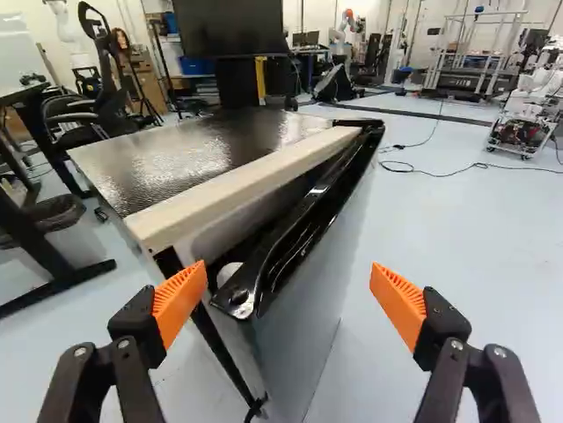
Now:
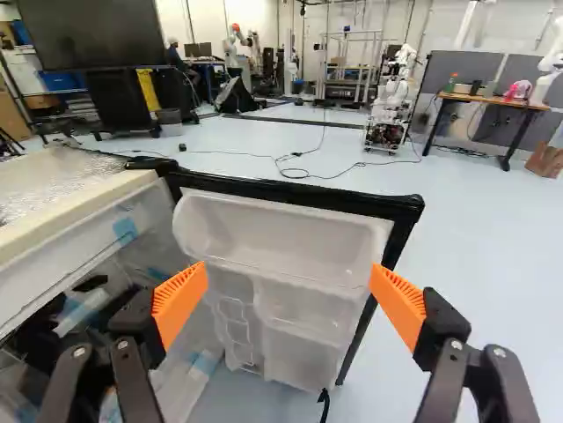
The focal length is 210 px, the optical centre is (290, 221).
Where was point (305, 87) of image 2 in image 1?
[412, 76]
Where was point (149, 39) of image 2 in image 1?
[272, 28]
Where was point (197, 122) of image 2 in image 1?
[296, 110]
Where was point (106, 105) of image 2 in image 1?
[227, 90]
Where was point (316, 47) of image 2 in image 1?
[433, 31]
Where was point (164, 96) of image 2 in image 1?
[273, 83]
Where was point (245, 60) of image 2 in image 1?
[349, 47]
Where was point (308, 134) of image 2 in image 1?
[414, 127]
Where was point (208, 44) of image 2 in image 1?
[316, 32]
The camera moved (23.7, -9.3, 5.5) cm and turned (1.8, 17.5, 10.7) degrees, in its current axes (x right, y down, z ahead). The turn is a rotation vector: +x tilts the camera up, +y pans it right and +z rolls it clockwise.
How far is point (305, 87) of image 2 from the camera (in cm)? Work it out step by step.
In image 1: (412, 76)
Lens distortion: small
Corrected for the turn = (412, 76) rotated by (-1.8, -17.5, -10.7) degrees = (312, 87)
Shift in x = 312 - 305 = 7 px, too small to triangulate
Depth ≈ 656.6 cm
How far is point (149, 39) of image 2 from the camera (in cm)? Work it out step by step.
In image 1: (272, 28)
Lens distortion: too large to triangulate
Depth ≈ 284.2 cm
